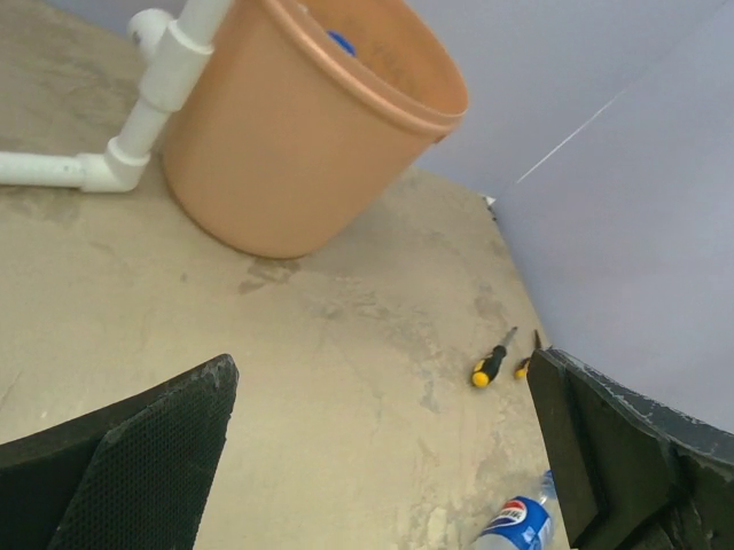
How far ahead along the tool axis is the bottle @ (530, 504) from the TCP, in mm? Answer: 86 millimetres in the pointing direction.
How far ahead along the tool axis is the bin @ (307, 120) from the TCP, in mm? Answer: 273 millimetres in the pointing direction.
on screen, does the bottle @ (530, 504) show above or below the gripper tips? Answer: The bottle @ (530, 504) appears below the gripper tips in the image.
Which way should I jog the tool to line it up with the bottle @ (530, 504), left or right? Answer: Hmm, right.
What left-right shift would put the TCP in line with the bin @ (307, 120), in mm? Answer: About 79 millimetres left, I think.
